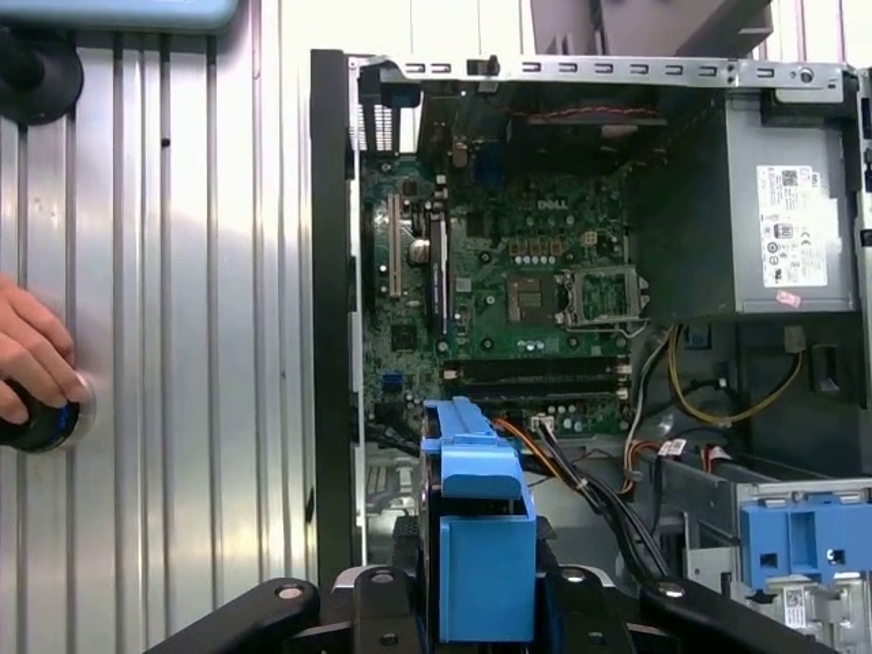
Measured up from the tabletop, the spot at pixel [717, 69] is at 17.5 centimetres.
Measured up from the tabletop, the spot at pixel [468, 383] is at 3.0 centimetres.
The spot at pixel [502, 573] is 36.8 centimetres above the tabletop.
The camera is 48.0 centimetres above the tabletop.
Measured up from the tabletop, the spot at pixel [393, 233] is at 3.2 centimetres.
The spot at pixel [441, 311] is 9.1 centimetres above the tabletop.
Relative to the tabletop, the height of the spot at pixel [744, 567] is 16.5 centimetres.
